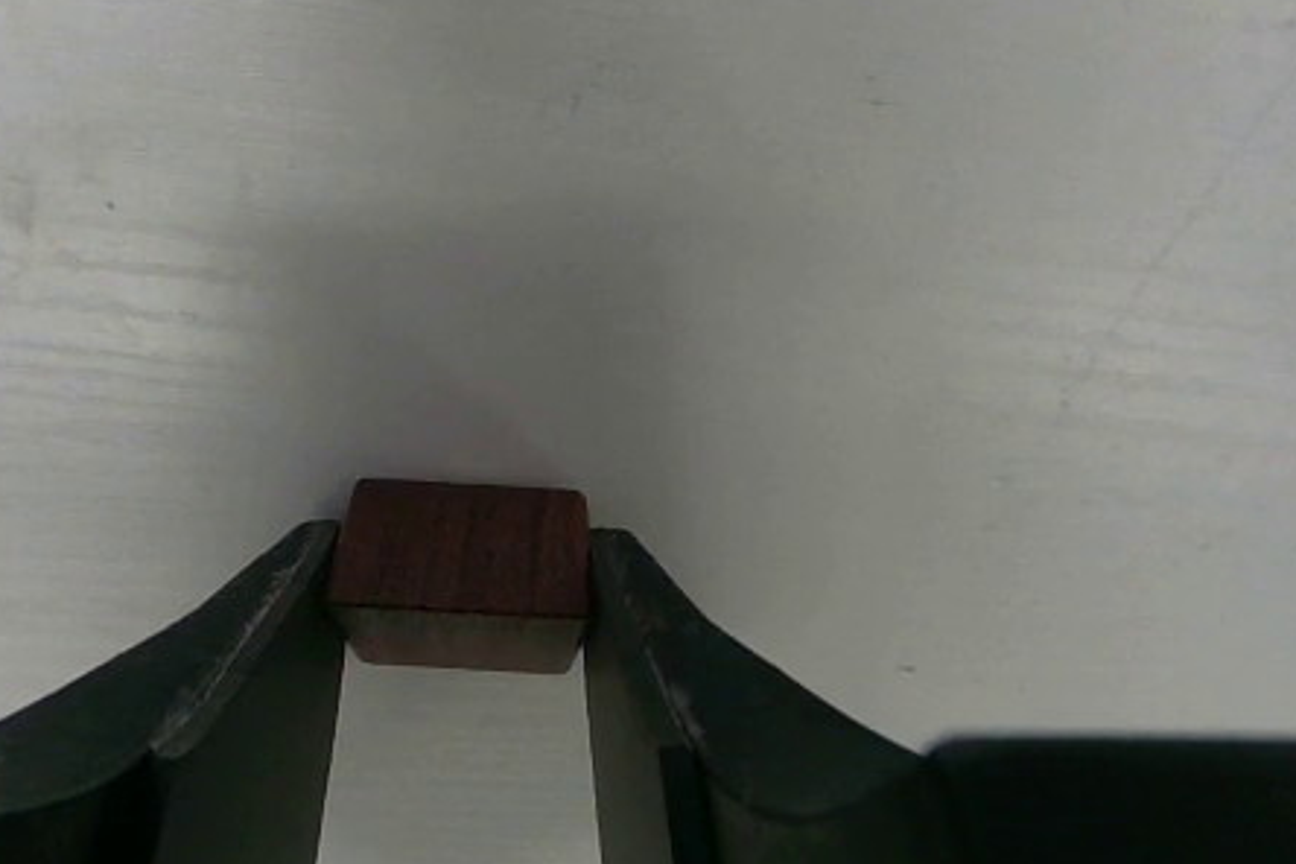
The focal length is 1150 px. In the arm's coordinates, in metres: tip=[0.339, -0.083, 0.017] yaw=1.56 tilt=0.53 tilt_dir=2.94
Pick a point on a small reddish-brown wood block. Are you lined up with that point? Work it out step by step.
Small reddish-brown wood block: pixel (459, 567)
Going straight down, the gripper lands at: (465, 550)
Offset right in the picture: about -0.002 m
Offset up in the picture: about 0.007 m
Picture right, in the arm's axes = (cos(yaw), sin(yaw)) = (cos(1.56), sin(1.56)) = (0.011, 1.000)
Picture up, in the arm's axes = (-sin(yaw), cos(yaw)) = (-1.000, 0.011)
Move = offset right * picture right + offset up * picture up = -0.002 * (0.011, 1.000) + 0.007 * (-1.000, 0.011) = (-0.007, -0.002) m
Target = tip + move = (0.339, -0.083) + (-0.007, -0.002) = (0.332, -0.085) m
Distance to move = sqrt((-0.007)^2 + (-0.002)^2) = 0.007 m
Lined up (within 0.02 m)? 0.007 < 0.02, so yes
